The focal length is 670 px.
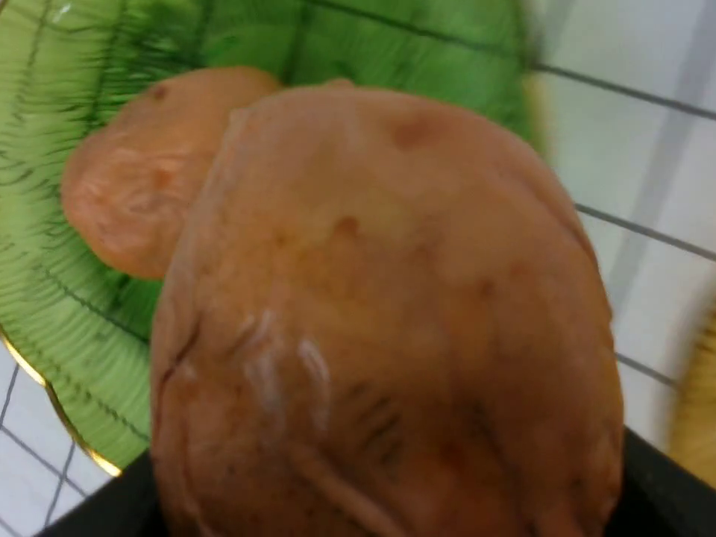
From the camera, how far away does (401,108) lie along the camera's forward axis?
87 mm

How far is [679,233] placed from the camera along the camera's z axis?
0.223 m

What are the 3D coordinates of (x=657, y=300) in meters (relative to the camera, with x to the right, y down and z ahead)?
(0.100, 0.011, 0.224)

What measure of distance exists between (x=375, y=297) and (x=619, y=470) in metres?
0.040

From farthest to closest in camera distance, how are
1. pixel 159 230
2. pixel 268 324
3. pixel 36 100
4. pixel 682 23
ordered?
pixel 36 100 > pixel 159 230 > pixel 682 23 > pixel 268 324

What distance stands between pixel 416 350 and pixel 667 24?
20.6 cm

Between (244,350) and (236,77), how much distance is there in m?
0.210

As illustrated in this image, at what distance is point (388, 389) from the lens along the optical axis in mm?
70

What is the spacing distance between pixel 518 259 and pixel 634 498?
0.117ft

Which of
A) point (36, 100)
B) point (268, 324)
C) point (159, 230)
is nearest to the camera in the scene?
point (268, 324)

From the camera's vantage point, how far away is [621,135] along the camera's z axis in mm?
232

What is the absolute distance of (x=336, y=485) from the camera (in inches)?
2.74

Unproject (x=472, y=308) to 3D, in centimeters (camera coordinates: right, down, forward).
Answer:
(1.2, 0.4, 7.2)

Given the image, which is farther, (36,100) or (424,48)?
(36,100)

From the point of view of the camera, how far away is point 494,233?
0.252 ft

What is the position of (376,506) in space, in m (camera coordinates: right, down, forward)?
(0.002, 0.025, 0.070)

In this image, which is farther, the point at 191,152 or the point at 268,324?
the point at 191,152

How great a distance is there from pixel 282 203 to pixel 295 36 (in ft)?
0.749

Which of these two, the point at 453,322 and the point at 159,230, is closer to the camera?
the point at 453,322

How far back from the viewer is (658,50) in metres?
0.228

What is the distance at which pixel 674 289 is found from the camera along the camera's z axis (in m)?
0.222

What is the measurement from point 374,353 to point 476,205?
2.2 centimetres

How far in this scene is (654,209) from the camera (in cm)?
22.6
